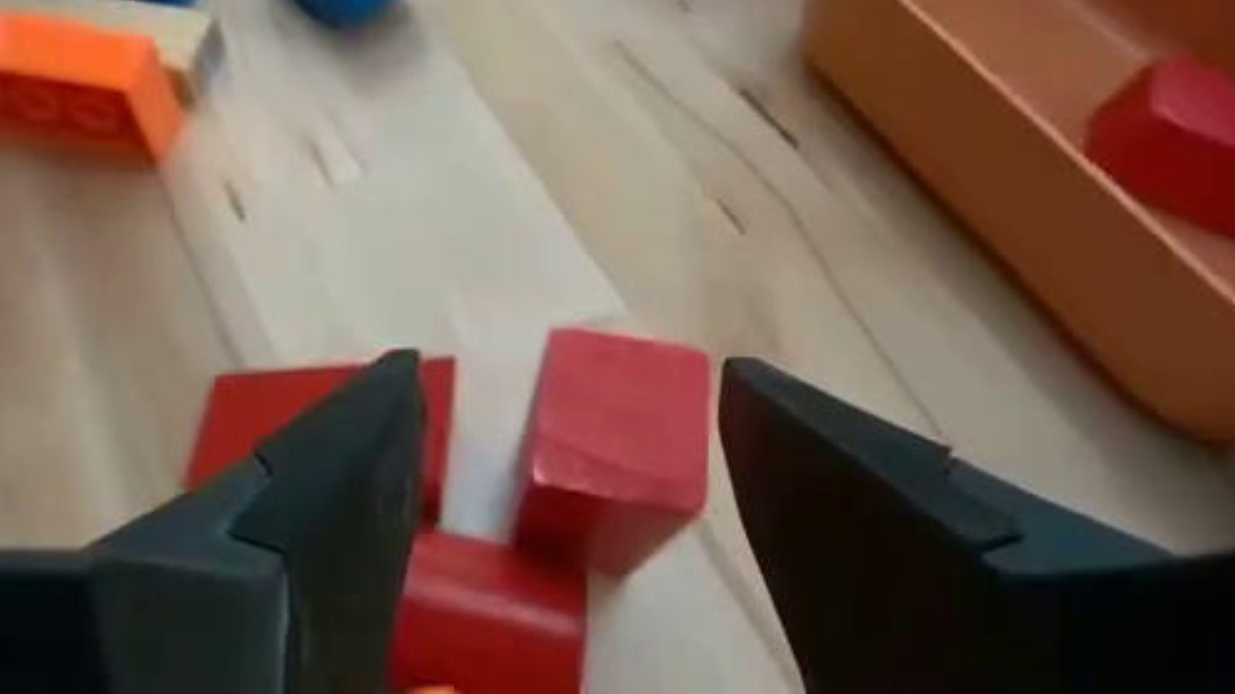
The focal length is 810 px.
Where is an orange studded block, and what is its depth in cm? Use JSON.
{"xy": [36, 81], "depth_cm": 21.1}
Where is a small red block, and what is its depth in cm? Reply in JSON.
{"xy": [490, 627], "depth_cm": 15.3}
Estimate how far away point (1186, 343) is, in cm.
18.9
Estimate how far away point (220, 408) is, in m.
0.193
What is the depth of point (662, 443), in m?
0.136
